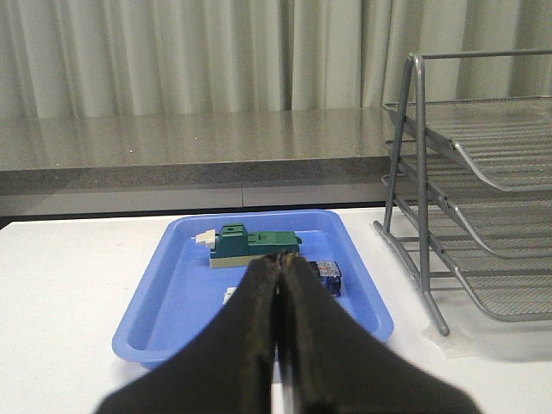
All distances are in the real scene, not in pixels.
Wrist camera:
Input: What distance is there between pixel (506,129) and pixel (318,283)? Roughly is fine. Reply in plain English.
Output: Roughly 23 inches in a straight line.
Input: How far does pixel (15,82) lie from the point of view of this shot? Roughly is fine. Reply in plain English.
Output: I'd estimate 51 inches.
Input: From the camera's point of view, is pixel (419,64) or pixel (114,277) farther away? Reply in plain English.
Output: It would be pixel (114,277).
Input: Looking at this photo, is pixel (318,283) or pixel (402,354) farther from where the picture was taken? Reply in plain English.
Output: I'd go with pixel (402,354).
